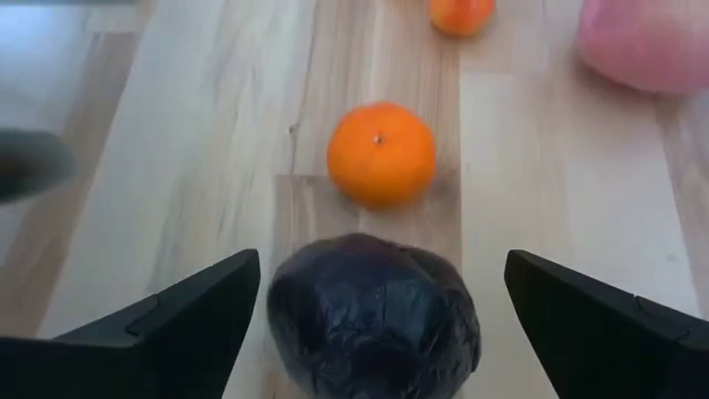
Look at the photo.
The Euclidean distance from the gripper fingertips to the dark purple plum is 2 cm.
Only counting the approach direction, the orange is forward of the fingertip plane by 4 cm.
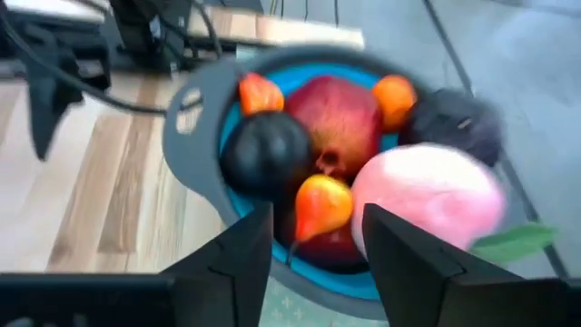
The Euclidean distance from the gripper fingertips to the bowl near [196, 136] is 9 cm.
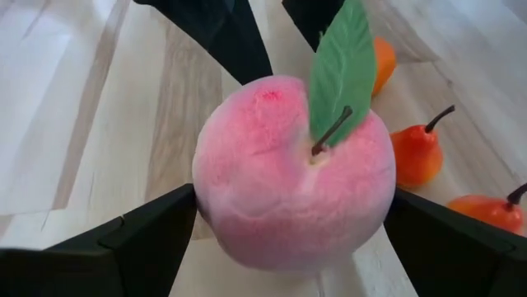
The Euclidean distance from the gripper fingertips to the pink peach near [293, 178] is 3 cm.
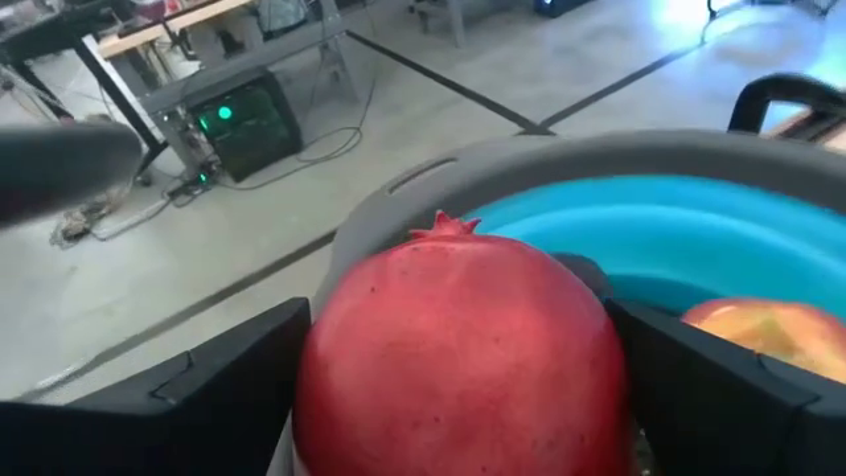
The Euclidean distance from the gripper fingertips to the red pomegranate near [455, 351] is 3 cm.
